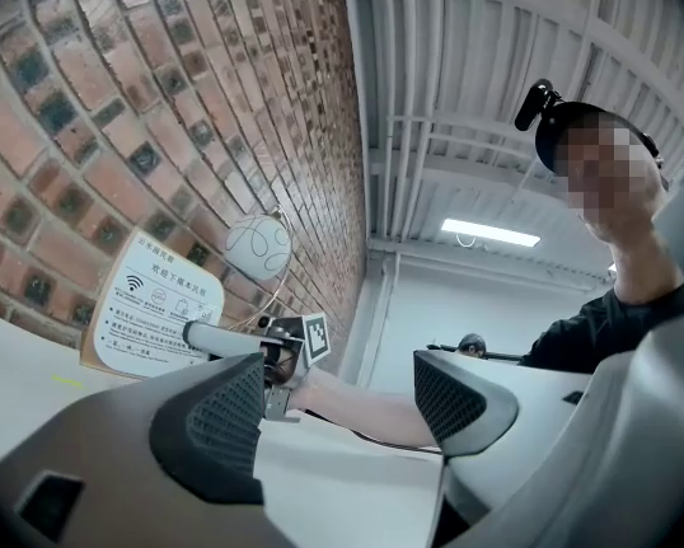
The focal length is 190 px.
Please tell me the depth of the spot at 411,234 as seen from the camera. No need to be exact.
Approximately 11 ft
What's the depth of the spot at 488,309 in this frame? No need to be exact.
Approximately 10 ft
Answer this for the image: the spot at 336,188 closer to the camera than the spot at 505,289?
Yes
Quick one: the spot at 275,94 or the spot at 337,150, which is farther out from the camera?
The spot at 337,150
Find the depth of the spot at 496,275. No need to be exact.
Approximately 10 ft
